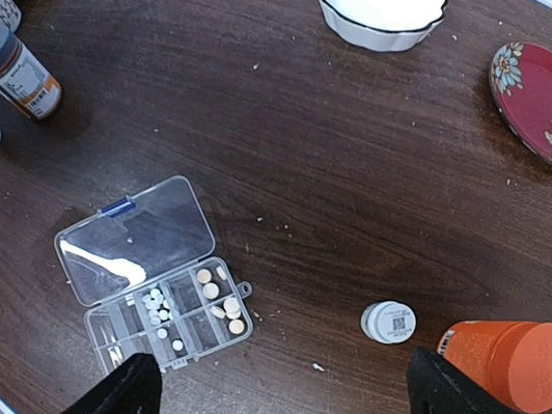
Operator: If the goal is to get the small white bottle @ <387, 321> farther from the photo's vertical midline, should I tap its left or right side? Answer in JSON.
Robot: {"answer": "left"}
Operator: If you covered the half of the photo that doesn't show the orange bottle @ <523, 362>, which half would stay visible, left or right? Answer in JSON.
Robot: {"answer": "right"}
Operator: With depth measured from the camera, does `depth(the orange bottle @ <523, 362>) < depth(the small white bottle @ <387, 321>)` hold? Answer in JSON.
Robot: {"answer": "yes"}
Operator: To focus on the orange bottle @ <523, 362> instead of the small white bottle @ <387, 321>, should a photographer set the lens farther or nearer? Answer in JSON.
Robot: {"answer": "nearer"}
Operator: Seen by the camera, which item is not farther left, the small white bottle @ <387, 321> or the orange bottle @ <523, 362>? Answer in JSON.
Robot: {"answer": "the orange bottle"}
